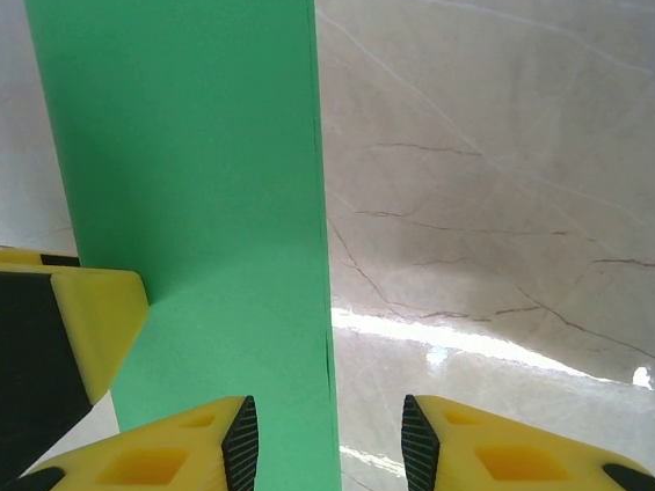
Question: From the camera, how far is the spot at (371, 358)?
[1] 0.055 metres [2] 0.128 metres [3] 0.084 metres
Answer: 2

Question: How far from the camera would you say the spot at (583, 13) is?
[1] 0.449 metres [2] 0.254 metres [3] 0.081 metres [4] 0.144 metres
Answer: 3

Question: Can you measure the spot at (277, 173) to the spot at (371, 358)?
[1] 0.179 metres [2] 0.058 metres [3] 0.123 metres [4] 0.084 metres
Answer: 2

Question: Estimate the distance from the camera to the spot at (277, 173).
[1] 0.122 metres [2] 0.078 metres [3] 0.190 metres [4] 0.297 metres
Answer: 1

Question: Judging from the image, how far is the spot at (166, 325) from the spot at (548, 67)?
[1] 0.032 metres [2] 0.065 metres [3] 0.133 metres
Answer: 3

Question: Which of the spot at (166, 325) and the spot at (377, 155) is at the front, depth-wise?
[1] the spot at (377, 155) [2] the spot at (166, 325)
Answer: 1

